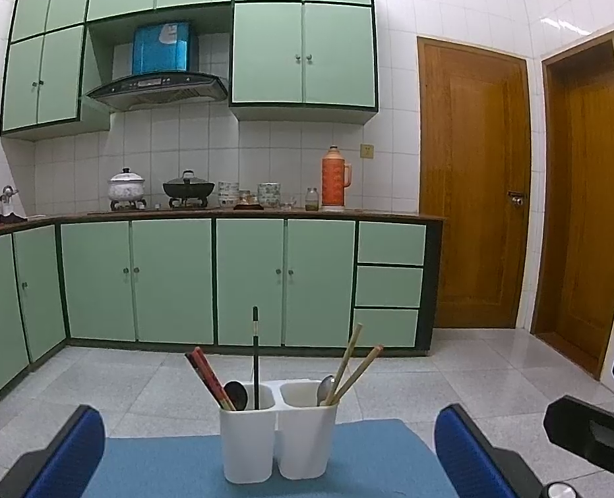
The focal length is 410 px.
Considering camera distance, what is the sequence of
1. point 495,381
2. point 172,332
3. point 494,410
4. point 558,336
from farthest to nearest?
point 558,336, point 172,332, point 495,381, point 494,410

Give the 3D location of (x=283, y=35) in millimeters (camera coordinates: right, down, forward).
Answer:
(-104, -1175, 1999)

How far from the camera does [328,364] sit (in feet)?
6.770

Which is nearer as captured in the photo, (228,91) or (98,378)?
(98,378)

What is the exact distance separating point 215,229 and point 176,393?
0.848 meters

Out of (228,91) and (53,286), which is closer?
(53,286)

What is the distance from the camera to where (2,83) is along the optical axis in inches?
75.70

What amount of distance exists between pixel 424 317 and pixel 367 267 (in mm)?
435

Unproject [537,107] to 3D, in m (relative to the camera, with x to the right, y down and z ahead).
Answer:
(1.679, -1.069, 2.467)

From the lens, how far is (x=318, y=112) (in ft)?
7.198

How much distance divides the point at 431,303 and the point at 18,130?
2.700m

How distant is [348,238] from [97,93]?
1638 mm

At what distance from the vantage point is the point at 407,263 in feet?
6.905

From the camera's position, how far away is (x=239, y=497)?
0.438 m

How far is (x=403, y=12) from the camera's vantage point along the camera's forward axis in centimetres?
241.3

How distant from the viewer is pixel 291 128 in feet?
8.237

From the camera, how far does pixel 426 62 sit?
97.37 inches

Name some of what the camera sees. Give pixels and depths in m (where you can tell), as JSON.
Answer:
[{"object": "white two-compartment utensil holder", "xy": [278, 431], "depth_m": 0.463}, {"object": "black chopstick", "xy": [255, 354]}, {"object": "metal spoon", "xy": [326, 390], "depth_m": 0.514}, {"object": "black spoon", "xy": [235, 394]}]
